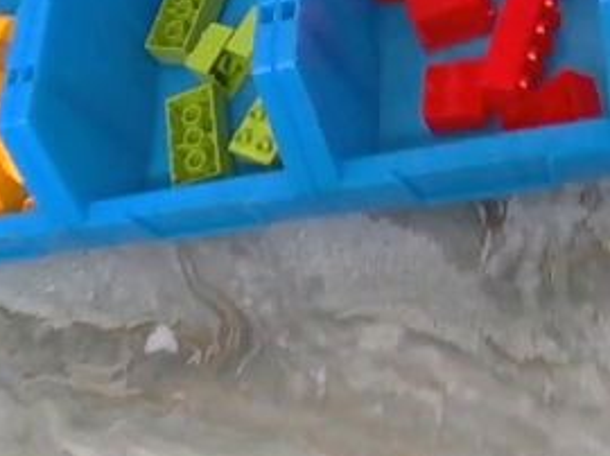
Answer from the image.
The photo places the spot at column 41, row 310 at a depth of 21.7 in.
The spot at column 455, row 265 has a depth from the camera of 17.8 in.
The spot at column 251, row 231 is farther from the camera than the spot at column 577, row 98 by 3.5 in.
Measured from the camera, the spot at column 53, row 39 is 19.2 in away.
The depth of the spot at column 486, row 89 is 17.6 in.
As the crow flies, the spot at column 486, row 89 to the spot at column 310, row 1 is 3.9 in.
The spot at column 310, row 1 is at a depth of 16.8 in.
